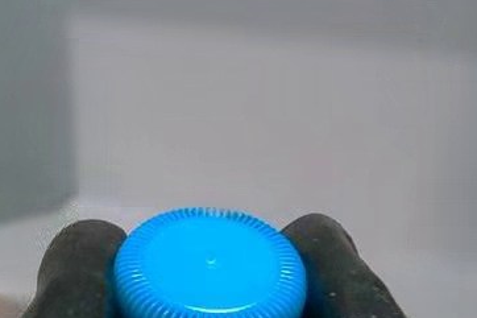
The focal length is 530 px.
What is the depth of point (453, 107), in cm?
19.3
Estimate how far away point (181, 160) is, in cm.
24.1
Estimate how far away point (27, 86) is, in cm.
24.4
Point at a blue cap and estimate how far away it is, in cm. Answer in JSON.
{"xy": [211, 284], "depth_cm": 7.6}
